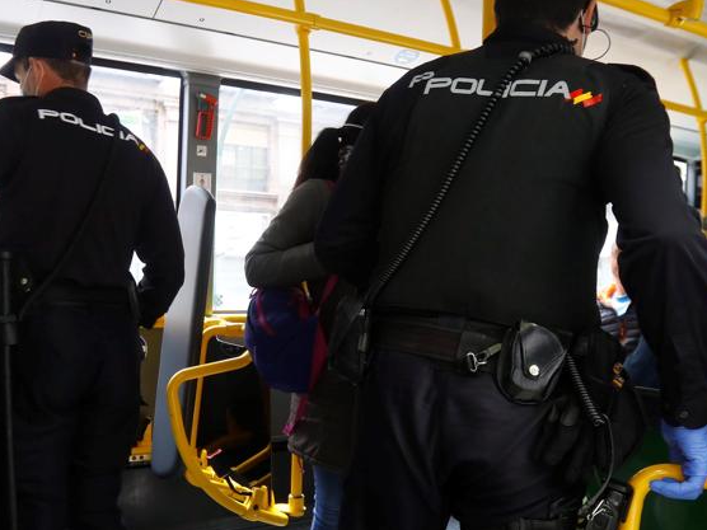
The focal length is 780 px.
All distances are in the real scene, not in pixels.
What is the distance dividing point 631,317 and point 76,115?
1.92 metres

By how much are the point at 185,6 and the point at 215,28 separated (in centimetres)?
29

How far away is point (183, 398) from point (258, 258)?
3.32 ft

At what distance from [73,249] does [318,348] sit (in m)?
0.79

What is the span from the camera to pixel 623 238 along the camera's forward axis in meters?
1.45

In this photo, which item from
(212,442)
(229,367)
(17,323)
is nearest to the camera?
(17,323)

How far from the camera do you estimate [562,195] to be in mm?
1496

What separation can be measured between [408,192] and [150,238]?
1.23 meters

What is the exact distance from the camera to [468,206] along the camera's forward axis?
4.99 ft

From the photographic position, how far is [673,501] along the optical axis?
2.03m

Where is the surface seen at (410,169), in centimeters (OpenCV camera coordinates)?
(11, -20, 161)

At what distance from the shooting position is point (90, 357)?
227 cm

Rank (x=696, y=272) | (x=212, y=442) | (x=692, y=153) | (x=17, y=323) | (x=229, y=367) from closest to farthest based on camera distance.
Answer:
(x=696, y=272)
(x=17, y=323)
(x=229, y=367)
(x=212, y=442)
(x=692, y=153)

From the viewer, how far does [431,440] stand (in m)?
1.54

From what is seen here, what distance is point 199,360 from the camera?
3279mm

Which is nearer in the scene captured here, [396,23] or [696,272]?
[696,272]

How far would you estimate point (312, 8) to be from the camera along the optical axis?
375cm

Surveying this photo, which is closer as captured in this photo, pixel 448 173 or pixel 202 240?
pixel 448 173

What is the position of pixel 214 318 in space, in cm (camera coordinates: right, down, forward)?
(-75, 28, 417)

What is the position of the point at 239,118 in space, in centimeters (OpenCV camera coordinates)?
(-70, -89, 464)

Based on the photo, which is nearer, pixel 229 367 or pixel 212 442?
pixel 229 367

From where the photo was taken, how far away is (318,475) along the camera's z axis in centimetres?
258

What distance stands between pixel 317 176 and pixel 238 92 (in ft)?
7.78
